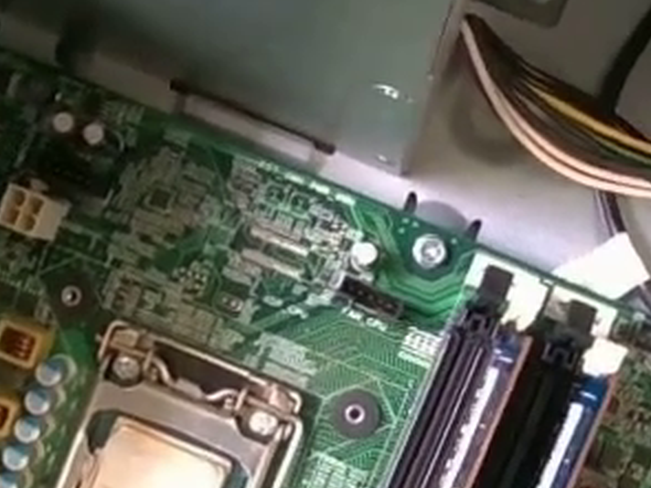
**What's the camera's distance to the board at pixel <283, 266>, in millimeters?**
About 213 millimeters

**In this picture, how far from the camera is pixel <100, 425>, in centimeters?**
About 20.8 centimeters

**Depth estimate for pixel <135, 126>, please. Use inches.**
About 8.6 inches

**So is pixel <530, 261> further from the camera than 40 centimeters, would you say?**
No

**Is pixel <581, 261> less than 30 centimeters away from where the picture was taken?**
Yes

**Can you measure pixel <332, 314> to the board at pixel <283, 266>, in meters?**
About 0.017 meters

